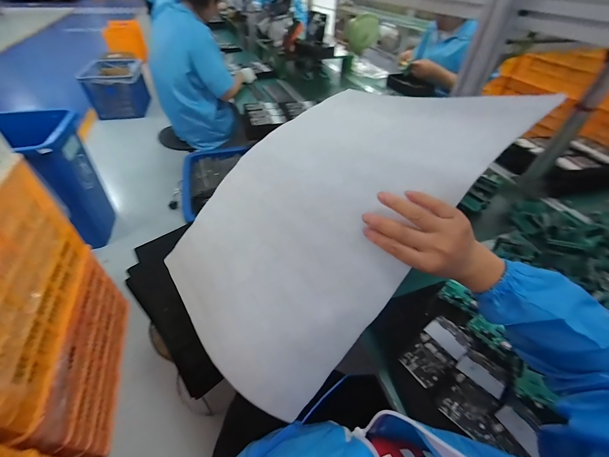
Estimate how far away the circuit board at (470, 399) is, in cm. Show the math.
Endpoints: (445, 383), (505, 431)
Physical span ≈ 12.0 cm
Apparent span = sqrt((505 - 445)^2 + (431 - 383)^2) = 77 px
Focal length ≈ 270 px
Distance = focal length * physical span / apparent span = 270 * 12.0 / 77 = 42.1 cm
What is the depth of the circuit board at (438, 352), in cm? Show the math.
Endpoints: (459, 327), (412, 375)
Physical span ≈ 11.7 cm
Apparent span = sqrt((459 - 412)^2 + (375 - 327)^2) = 67 px
Distance = focal length * physical span / apparent span = 270 * 11.7 / 67 = 47.1 cm
